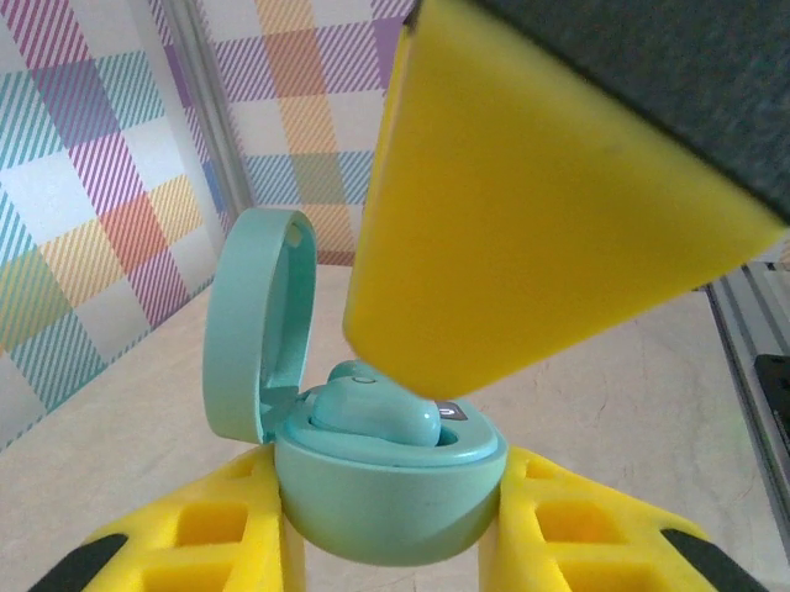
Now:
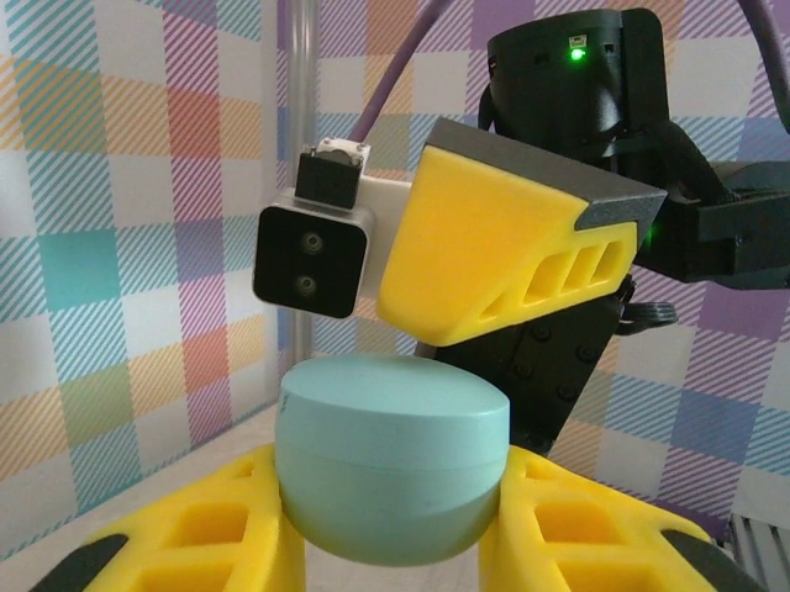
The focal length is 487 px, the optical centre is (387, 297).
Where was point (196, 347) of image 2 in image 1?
[118, 220]
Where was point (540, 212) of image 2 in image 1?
moved
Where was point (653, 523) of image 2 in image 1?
on the gripper
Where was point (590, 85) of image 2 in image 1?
moved
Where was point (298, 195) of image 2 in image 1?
moved
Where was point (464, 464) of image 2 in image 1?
moved
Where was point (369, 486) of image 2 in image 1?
moved
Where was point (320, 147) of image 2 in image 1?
moved
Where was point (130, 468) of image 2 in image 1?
[89, 358]
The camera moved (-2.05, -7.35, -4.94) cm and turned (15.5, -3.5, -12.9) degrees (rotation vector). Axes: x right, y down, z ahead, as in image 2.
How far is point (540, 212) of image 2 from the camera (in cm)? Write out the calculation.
In image 1: it moved, so can't triangulate
Depth by eye ≈ 8.5 cm
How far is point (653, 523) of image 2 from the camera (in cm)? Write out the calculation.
In image 1: it moves with the camera, so can't triangulate
Depth by eye ≈ 6.0 cm
